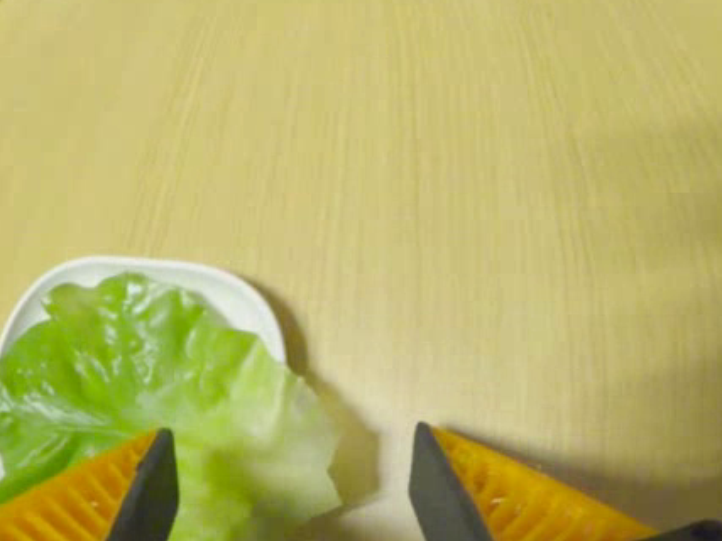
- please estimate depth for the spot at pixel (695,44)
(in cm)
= 19.0
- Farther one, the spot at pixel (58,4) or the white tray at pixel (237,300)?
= spot at pixel (58,4)
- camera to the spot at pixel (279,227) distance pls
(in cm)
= 21.2
